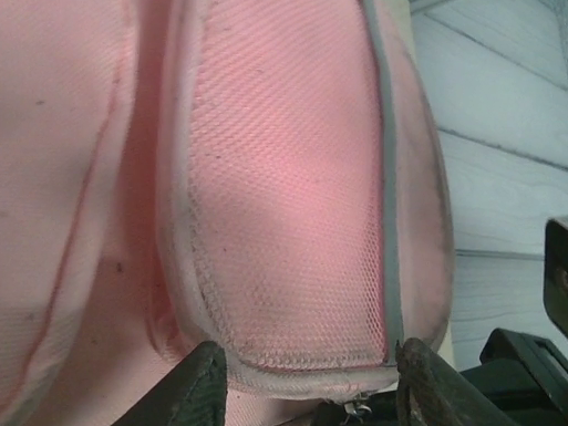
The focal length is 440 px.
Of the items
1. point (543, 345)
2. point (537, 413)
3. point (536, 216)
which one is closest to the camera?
point (537, 413)

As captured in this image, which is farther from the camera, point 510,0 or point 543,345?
point 510,0

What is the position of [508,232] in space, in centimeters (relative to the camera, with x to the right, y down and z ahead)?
(35.0, 3.1, 65.9)

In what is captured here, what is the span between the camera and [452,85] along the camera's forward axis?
2.305 ft

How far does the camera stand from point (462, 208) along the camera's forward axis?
696mm

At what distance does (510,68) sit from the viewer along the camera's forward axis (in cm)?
66.6

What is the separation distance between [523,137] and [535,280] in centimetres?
22.0

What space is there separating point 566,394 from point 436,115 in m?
0.64

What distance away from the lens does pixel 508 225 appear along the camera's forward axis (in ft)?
2.17

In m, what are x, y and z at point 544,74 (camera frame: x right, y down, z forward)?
(0.397, -0.211, 0.645)

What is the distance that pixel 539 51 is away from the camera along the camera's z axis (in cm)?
64.9

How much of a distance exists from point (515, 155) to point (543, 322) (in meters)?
0.26

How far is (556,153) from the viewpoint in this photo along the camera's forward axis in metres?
0.63

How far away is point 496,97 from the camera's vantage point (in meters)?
0.68

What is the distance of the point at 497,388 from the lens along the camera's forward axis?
0.14 metres

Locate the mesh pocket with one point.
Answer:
[292,174]

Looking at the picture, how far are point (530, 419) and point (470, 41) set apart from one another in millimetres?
701
